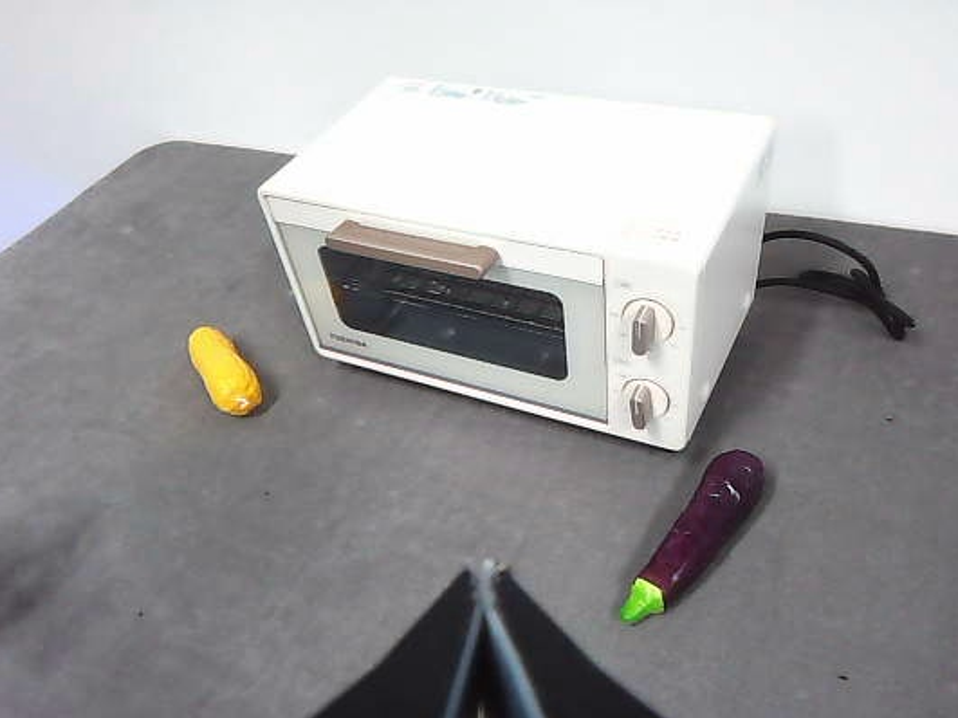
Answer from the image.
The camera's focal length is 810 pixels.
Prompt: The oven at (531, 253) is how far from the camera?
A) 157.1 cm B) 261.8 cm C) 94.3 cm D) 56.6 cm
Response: D) 56.6 cm

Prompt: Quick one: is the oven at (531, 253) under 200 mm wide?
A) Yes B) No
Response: B) No

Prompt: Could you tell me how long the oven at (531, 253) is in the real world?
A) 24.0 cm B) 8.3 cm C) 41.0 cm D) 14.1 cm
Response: C) 41.0 cm

